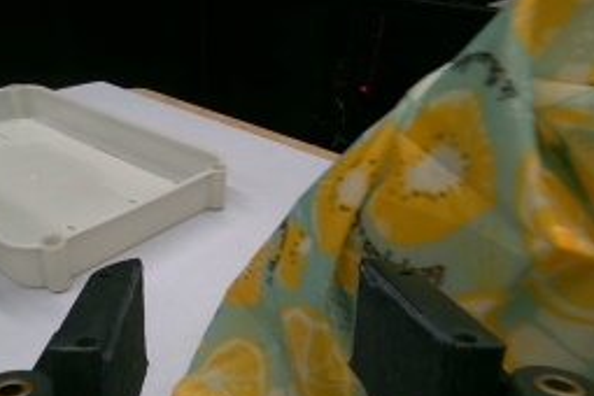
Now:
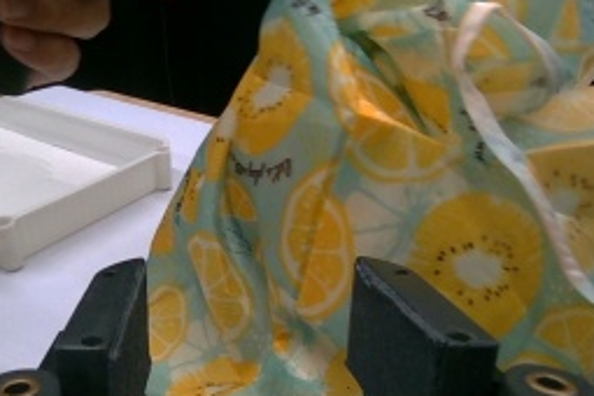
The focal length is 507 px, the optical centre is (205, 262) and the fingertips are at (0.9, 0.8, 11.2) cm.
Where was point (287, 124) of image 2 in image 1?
[450, 225]
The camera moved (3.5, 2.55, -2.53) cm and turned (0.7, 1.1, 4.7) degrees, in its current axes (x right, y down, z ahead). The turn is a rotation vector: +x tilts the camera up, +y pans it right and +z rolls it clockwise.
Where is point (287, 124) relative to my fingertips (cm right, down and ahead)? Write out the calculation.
Same point in image 1: (450, 225)
Lens distortion: small
Without the rotation = (450, 225) rotated by (-0.7, -1.1, -4.7) degrees = (434, 212)
Disparity in x = 434 - 287 = 147 px
Pixels from centre = 434 - 205 = 229 px
Depth = (focal length * move right - pixels from centre * move ahead) / disparity = (507 * 3.5 - 229 * (-2.53)) / 147 = (1774.5 - (-579.37)) / 147 = 2353.87 / 147 = 16.0 cm
Right of the camera = (x - centre x) * depth / focal length = (287 - 205) * 16.0 / 507 = 2.6 cm
Down from the camera = (y - centre y) * depth / focal length = (124 - 262) * 16.0 / 507 = -4.4 cm
Offset = (right, down, depth) - fingertips = (2.6, -4.4, 16.0) - (0.9, 0.8, 11.2) = (1.7, -5.2, 4.8) cm
Would closing now pinch that exact spot? no
